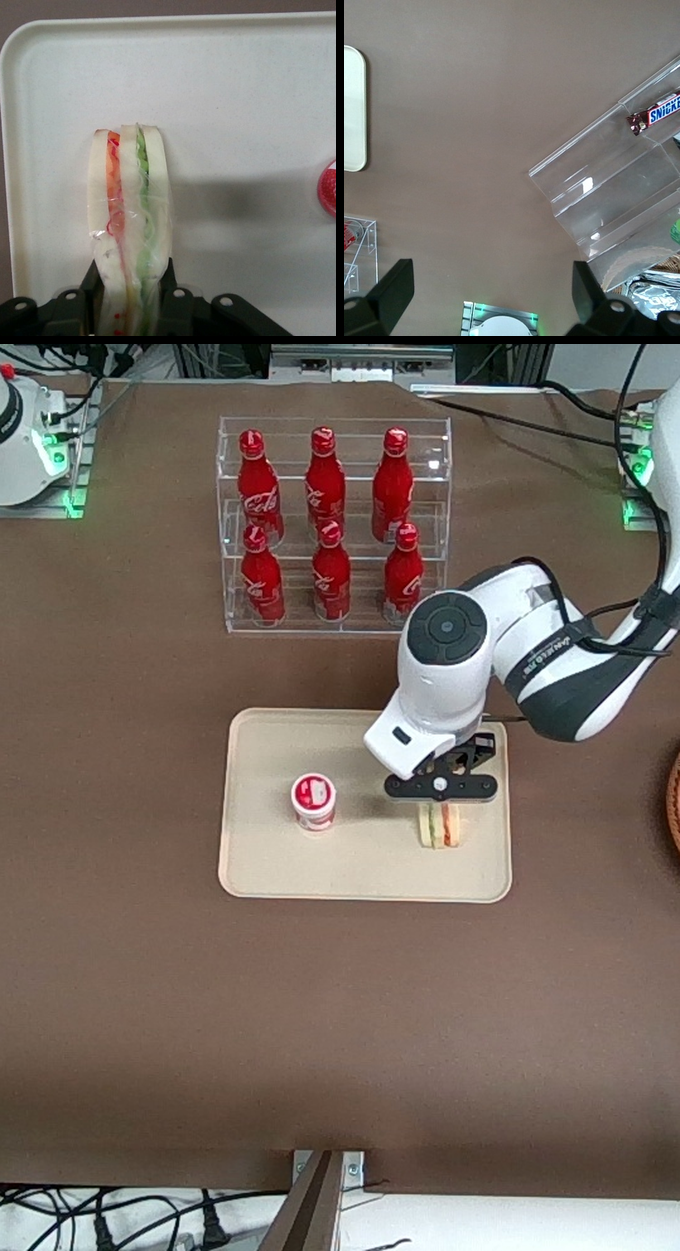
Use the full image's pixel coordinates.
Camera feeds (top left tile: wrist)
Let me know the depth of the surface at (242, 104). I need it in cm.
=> Roughly 19.9 centimetres
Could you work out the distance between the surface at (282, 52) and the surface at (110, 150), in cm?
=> Roughly 14.0 centimetres
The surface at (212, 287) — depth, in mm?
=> Roughly 213 millimetres
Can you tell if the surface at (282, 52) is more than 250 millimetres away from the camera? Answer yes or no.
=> No
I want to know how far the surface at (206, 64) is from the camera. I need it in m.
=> Roughly 0.197 metres
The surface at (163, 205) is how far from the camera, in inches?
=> Roughly 5.6 inches
